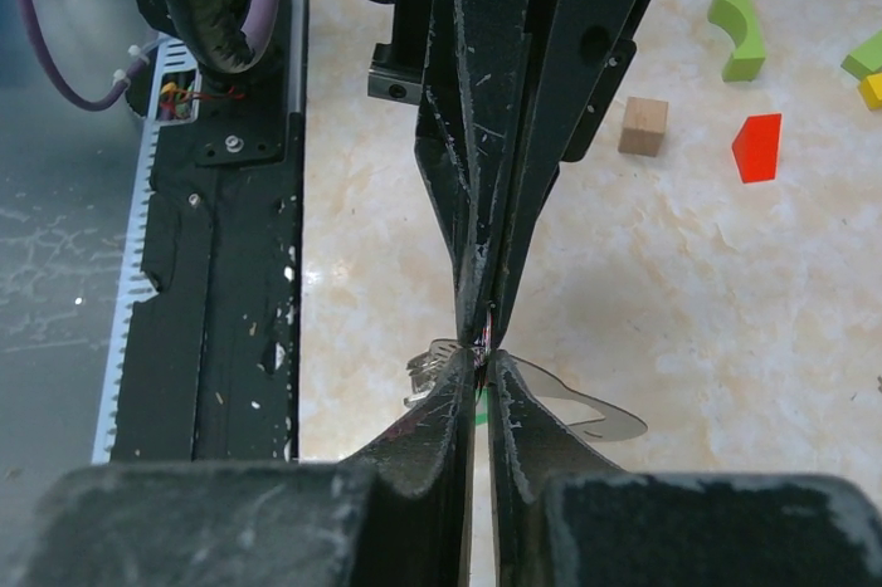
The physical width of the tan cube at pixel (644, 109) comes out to 0.030 m.
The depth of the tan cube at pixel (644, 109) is 0.401 m.
